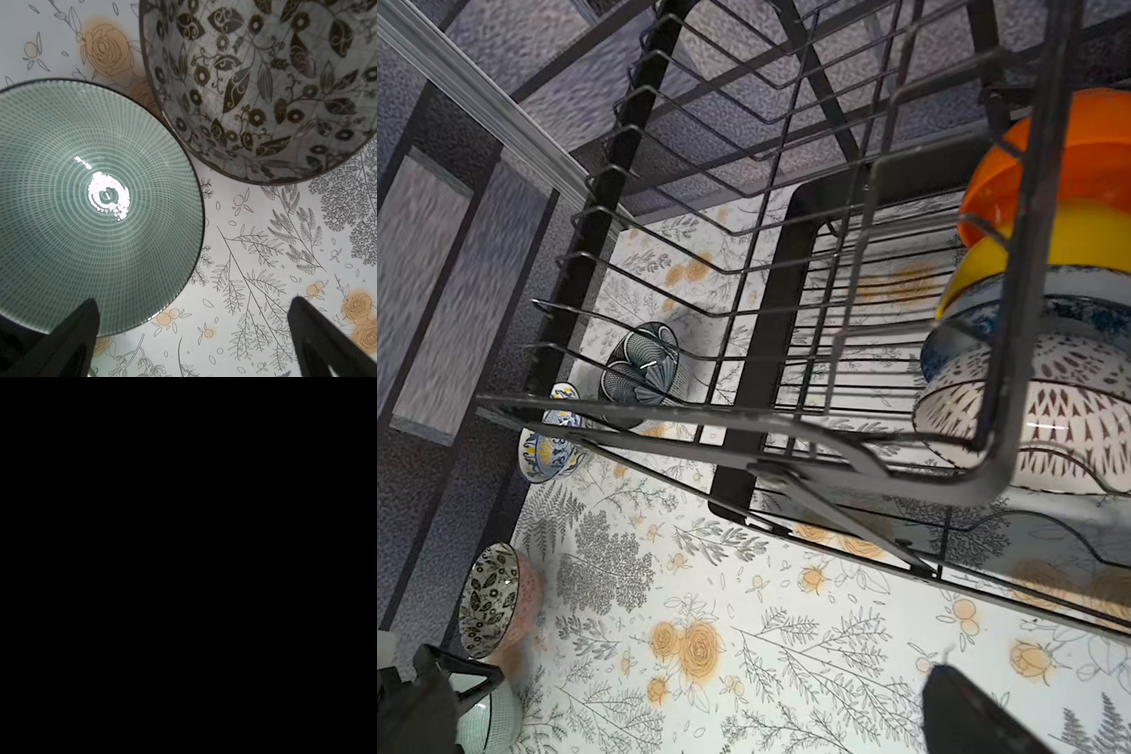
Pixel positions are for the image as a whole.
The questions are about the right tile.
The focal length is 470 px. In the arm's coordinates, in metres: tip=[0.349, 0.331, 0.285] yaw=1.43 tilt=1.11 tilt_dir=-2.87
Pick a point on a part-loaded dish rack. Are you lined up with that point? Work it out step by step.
Part-loaded dish rack: at (1037, 218)
Going straight down, the gripper lands at: (973, 701)
Gap right in the picture ~ 0.082 m
Gap up in the picture ~ 0.085 m
Picture right, in the arm's axes = (cos(yaw), sin(yaw)) = (cos(1.43), sin(1.43)) = (0.140, 0.990)
Picture up, in the arm's axes = (-sin(yaw), cos(yaw)) = (-0.990, 0.140)
Move = gap right * picture right + gap up * picture up = 0.082 * (0.140, 0.990) + 0.085 * (-0.990, 0.140) = (-0.073, 0.093) m
Target = tip + move = (0.349, 0.331) + (-0.073, 0.093) = (0.276, 0.424) m
Length of the move = sqrt((-0.073)**2 + 0.093**2) = 0.118 m
Lined up (within 0.02 m)? 0.118 >= 0.02, so no
